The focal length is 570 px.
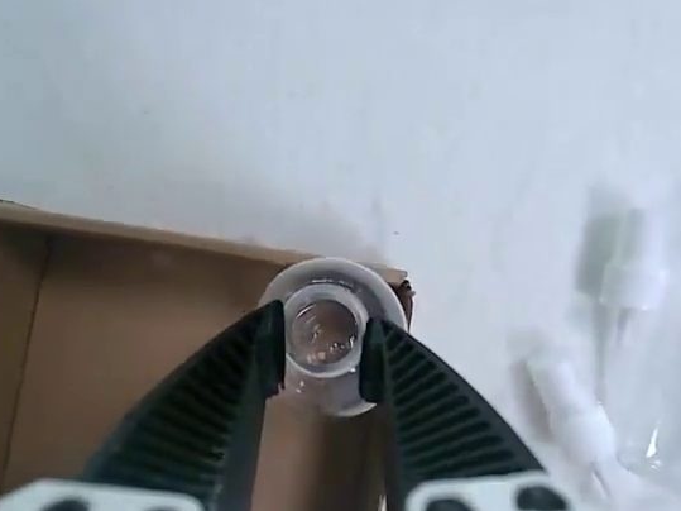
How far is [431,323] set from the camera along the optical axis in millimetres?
239

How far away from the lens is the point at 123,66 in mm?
248

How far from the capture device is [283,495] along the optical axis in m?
0.24

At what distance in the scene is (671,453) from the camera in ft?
0.76

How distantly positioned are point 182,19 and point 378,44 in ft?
0.28

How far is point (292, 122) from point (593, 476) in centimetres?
19.3

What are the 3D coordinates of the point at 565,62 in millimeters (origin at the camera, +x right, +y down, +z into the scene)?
(94, -81, 235)

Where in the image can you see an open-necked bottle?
(330, 282)

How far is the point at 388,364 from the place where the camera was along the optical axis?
118 millimetres

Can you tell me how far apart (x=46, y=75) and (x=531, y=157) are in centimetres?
21.2

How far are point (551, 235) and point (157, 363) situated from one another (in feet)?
0.57

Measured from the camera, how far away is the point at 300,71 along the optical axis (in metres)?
0.24

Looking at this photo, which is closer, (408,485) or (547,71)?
(408,485)

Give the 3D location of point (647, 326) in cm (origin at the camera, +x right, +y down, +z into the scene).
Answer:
(12.6, 2.9, 23.2)

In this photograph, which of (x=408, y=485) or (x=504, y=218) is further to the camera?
(x=504, y=218)

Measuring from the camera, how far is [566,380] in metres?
0.23

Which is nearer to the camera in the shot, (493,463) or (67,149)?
(493,463)

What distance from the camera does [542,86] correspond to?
23.6 cm
